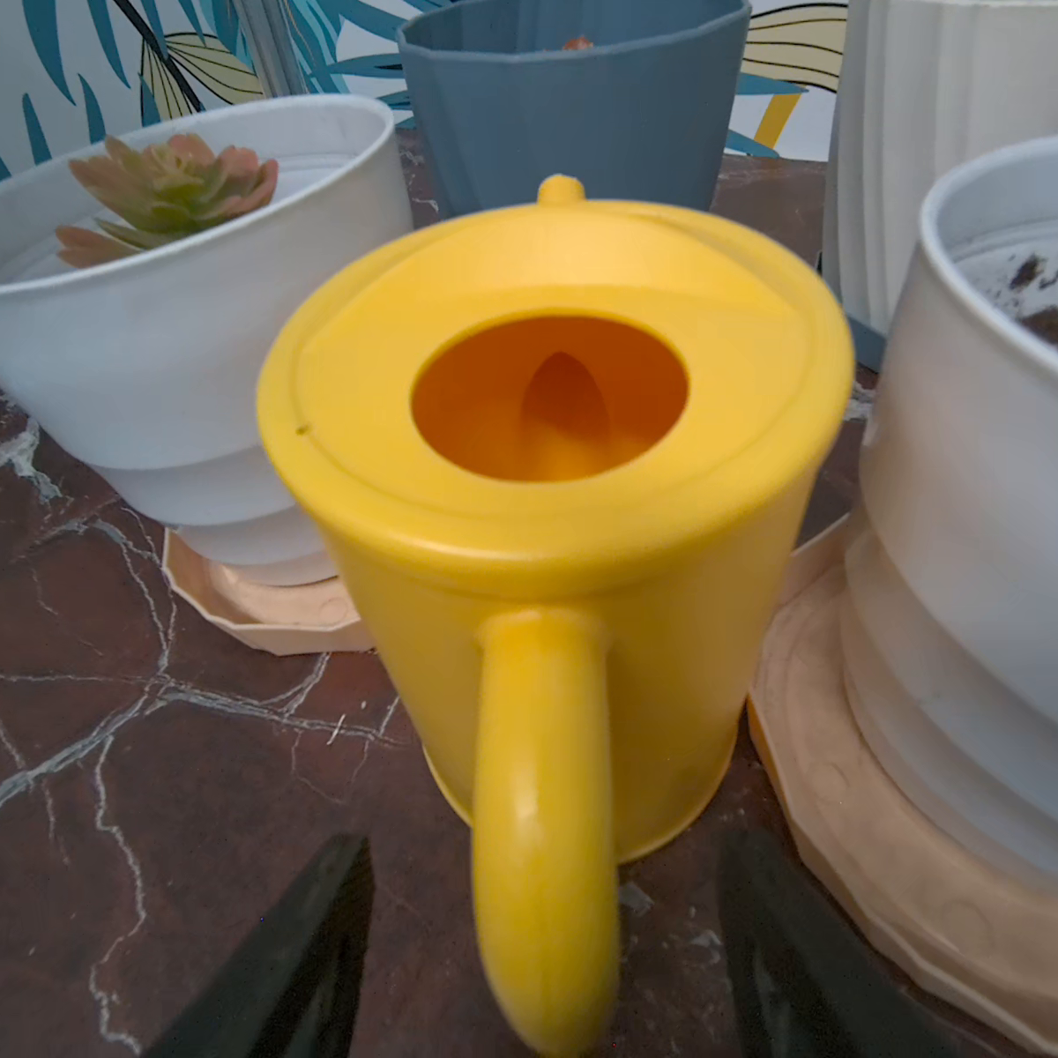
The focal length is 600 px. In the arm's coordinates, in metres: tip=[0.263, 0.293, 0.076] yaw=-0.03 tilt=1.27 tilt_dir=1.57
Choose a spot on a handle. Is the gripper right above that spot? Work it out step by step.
Handle: pixel (538, 823)
Going straight down, the gripper lands at: (545, 859)
Offset right in the picture ≈ 0.003 m
Offset up in the picture ≈ -0.010 m, ignoring height (the point only appears above the landing spot because of the viewpoint)
Picture right, in the arm's axes = (cos(yaw), sin(yaw)) = (cos(-0.03), sin(-0.03)) = (1.000, -0.030)
Picture up, in the arm's axes = (-sin(yaw), cos(yaw)) = (0.030, 1.000)
Move = offset right · picture right + offset up · picture up = 0.003 · (1.000, -0.030) + (-0.010) · (0.030, 1.000) = (0.003, -0.010) m
New position = tip + move = (0.263, 0.293) + (0.003, -0.010) = (0.266, 0.283) m
Length of the move = √(0.003² + (-0.010)²) = 0.010 m
Lined up (within 0.02 m)? 0.010 < 0.02, so yes
